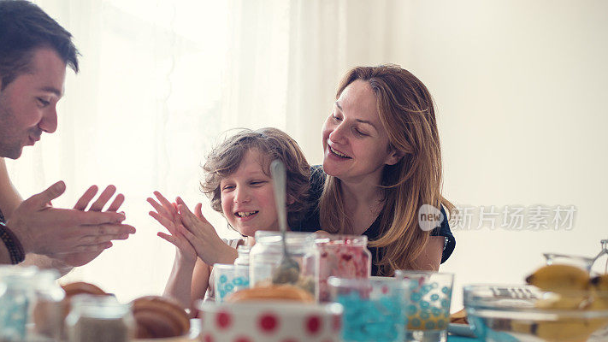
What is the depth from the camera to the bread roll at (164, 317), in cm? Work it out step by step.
Edge pixels: (133, 317), (190, 317)
Physical size parallel to the image plane ≈ 7.6 cm
Apparent size = 190 − 133 = 57 px
Focal length ≈ 680 px
Depth = focal length × physical size / apparent size = 680 × 7.6 / 57 = 90.7 cm
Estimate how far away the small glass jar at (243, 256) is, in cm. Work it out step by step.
Edge pixels: (242, 245), (242, 265)
Physical size parallel to the image plane ≈ 3.6 cm
Apparent size = 265 − 245 = 20 px
Depth = focal length × physical size / apparent size = 680 × 3.6 / 20 = 122.4 cm
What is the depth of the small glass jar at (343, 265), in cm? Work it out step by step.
Edge pixels: (328, 235), (328, 301)
Physical size parallel to the image plane ≈ 9.8 cm
Apparent size = 301 − 235 = 66 px
Depth = focal length × physical size / apparent size = 680 × 9.8 / 66 = 101.0 cm
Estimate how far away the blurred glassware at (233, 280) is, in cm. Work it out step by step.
Edge pixels: (221, 264), (221, 301)
Physical size parallel to the image plane ≈ 6.3 cm
Apparent size = 301 − 264 = 37 px
Depth = focal length × physical size / apparent size = 680 × 6.3 / 37 = 115.8 cm
